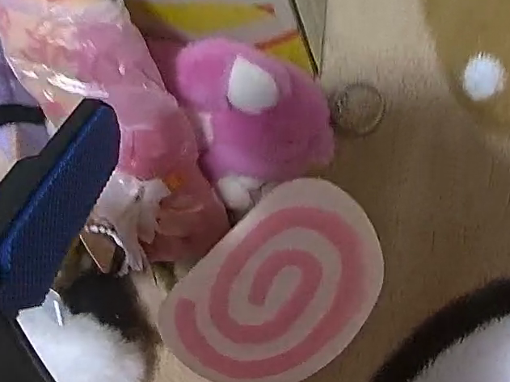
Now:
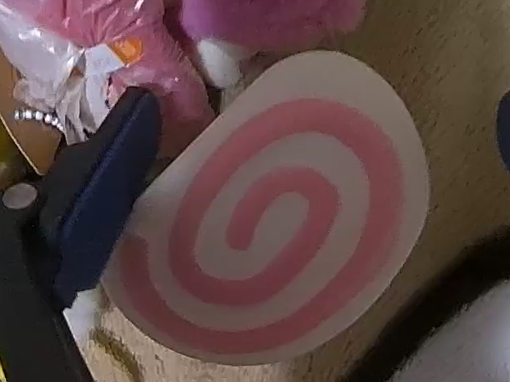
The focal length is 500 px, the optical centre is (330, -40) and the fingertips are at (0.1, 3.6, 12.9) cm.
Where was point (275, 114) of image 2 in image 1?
[277, 217]
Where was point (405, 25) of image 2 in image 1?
[369, 158]
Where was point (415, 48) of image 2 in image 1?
[376, 173]
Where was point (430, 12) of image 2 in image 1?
[387, 148]
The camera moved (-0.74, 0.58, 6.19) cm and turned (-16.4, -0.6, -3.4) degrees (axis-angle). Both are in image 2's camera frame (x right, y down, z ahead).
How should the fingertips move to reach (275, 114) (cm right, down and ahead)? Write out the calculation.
Match in image 1: (277, 217)
Lens distortion: too large to triangulate
Depth by eye ≈ 9.8 cm
Right of the camera ≈ -1.1 cm
Down from the camera ≈ 3.2 cm
Offset = (right, down, depth) - fingertips = (-1.1, 3.2, 9.8) - (0.1, 3.6, 12.9) = (-1.2, -0.4, -3.1) cm
Would the fingertips close on that exact spot? maybe
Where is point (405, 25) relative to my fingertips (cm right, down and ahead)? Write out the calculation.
Match in image 1: (369, 158)
Lens distortion: noticeable, but triangulation still works here
Corrected for the turn = (369, 158) rotated by (16.4, 0.6, 3.4) degrees = (365, 8)
Shift in x = 365 - 405 = -40 px
Pixels from centre = 365 - 330 = 35 px
Depth = (focal length * move right - pixels from centre * move ahead) / shift = (500 * (-0.74) - 35 * 6.19) / (-40) = (-370 - 216.65) / (-40) = -586.65 / (-40) = 14.7 cm
Right of the camera = (x - centre x) * depth / focal length = (405 - 330) * 14.7 / 500 = 2.2 cm
Down from the camera = (y - centre y) * depth / focal length = (25 - (-40)) * 14.7 / 500 = 1.9 cm
Offset = (right, down, depth) - fingertips = (2.2, 1.9, 14.7) - (0.1, 3.6, 12.9) = (2.1, -1.7, 1.8) cm
Would the fingertips close on that exact spot? no
